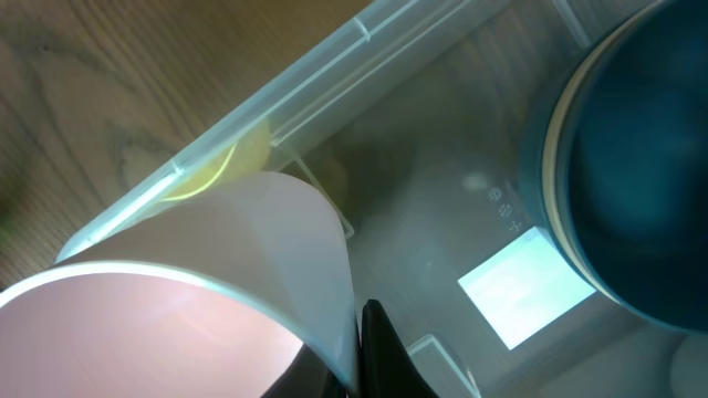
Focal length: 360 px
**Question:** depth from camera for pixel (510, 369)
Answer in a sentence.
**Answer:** Relative to the camera, pixel (510, 369) sits at a depth of 0.28 m.

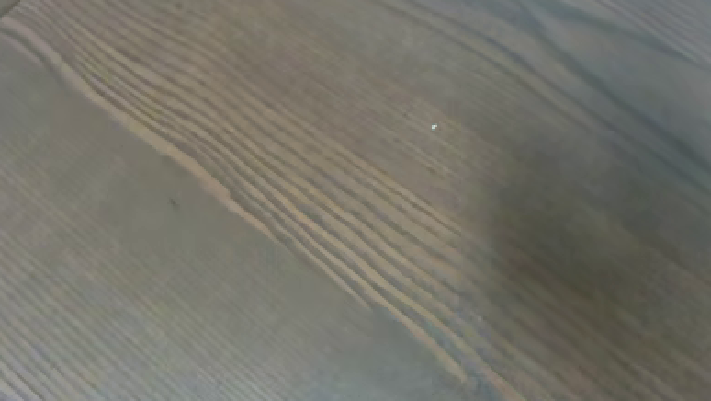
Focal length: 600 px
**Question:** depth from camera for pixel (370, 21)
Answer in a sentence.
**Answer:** Relative to the camera, pixel (370, 21) sits at a depth of 0.46 m.

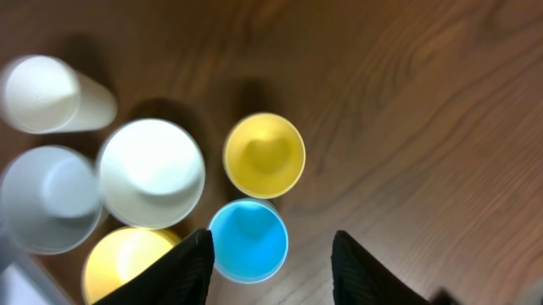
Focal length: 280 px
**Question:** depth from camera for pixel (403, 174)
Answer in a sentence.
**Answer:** Relative to the camera, pixel (403, 174) sits at a depth of 0.33 m.

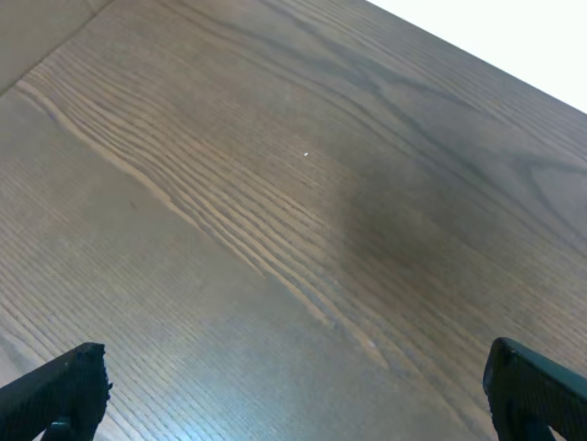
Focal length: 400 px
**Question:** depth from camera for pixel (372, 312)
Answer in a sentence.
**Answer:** Relative to the camera, pixel (372, 312) sits at a depth of 0.37 m.

